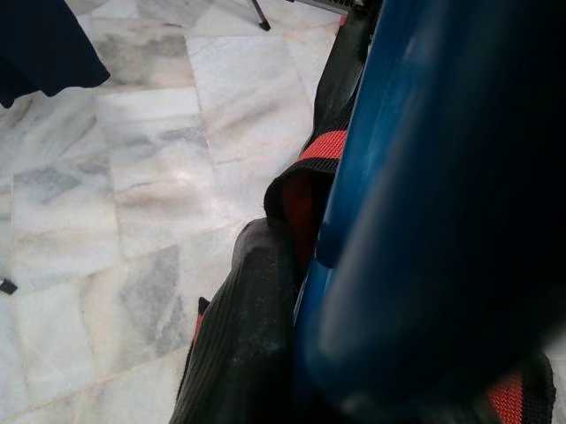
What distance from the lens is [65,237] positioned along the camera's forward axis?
0.907 metres

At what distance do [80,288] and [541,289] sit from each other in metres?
0.973

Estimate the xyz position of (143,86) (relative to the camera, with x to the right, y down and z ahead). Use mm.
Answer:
(-445, -388, 1110)

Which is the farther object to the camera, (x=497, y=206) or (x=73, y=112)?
(x=73, y=112)

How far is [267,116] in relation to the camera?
106.3cm

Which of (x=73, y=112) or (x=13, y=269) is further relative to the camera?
(x=73, y=112)

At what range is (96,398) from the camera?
2.478ft

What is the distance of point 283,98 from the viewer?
109.4cm

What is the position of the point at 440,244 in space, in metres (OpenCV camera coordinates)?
(0.029, 0.006, 0.066)

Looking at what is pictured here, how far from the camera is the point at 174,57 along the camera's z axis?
3.811 feet

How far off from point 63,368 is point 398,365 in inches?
36.66

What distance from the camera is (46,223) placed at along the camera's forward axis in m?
0.924

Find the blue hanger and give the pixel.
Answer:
[424,177]

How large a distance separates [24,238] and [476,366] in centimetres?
109.9

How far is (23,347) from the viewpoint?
2.628 ft

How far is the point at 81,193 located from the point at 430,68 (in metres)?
1.065

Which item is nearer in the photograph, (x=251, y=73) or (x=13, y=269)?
(x=13, y=269)

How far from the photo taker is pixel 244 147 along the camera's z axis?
1.016 meters
